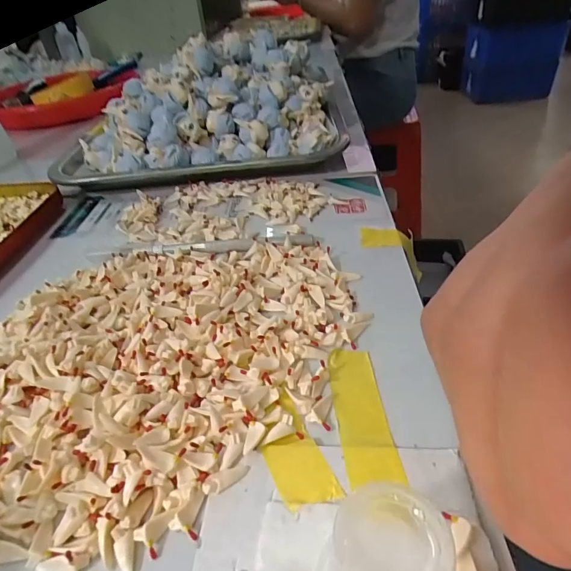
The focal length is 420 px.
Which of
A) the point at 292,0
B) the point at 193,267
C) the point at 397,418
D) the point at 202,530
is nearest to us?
the point at 202,530

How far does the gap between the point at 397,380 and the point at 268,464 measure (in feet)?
0.219

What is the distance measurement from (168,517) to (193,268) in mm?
141

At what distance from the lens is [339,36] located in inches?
47.88

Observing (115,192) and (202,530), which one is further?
(115,192)

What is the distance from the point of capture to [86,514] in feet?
0.471

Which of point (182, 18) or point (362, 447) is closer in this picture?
point (362, 447)

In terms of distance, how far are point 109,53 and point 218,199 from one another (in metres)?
0.935

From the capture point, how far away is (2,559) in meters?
0.138

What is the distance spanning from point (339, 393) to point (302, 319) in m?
0.044

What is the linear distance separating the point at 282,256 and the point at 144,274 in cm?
8.5

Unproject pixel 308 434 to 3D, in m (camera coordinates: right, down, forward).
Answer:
(0.009, 0.059, 0.167)

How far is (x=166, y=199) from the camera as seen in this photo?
1.140ft

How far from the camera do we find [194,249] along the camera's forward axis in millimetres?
269

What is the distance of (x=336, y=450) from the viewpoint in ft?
0.518

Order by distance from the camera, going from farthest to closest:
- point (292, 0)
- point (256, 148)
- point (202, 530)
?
point (292, 0), point (256, 148), point (202, 530)

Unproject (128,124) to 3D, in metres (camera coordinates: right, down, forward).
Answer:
(-0.142, -0.146, 0.381)

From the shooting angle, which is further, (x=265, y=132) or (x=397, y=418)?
(x=265, y=132)

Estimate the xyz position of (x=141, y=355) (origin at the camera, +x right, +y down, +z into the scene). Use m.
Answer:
(-0.065, 0.032, 0.192)

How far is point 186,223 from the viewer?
0.307 meters

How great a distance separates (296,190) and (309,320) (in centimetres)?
14.8

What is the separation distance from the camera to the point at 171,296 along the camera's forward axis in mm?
235

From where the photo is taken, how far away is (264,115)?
14.37 inches
